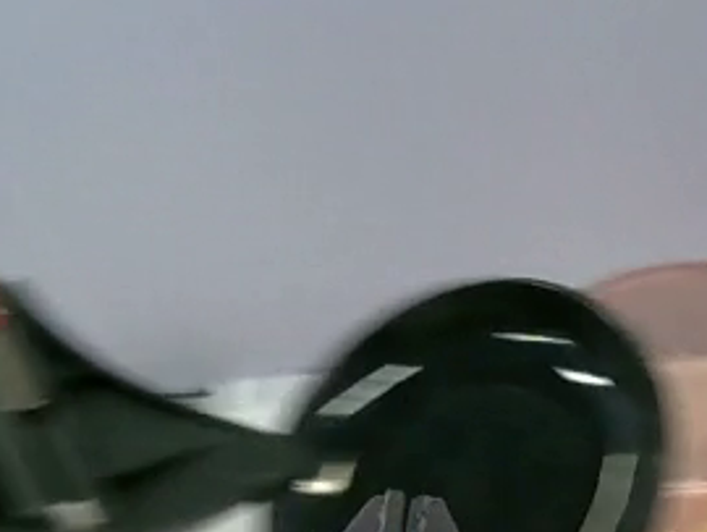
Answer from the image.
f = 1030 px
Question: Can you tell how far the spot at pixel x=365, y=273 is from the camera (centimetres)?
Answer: 83

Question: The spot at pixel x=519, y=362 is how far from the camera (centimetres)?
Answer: 35

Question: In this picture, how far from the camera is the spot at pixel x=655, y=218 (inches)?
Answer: 29

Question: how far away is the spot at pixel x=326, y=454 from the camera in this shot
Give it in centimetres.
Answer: 37

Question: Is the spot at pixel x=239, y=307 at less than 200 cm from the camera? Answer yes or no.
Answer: yes

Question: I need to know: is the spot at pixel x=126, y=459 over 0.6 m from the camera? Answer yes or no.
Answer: no

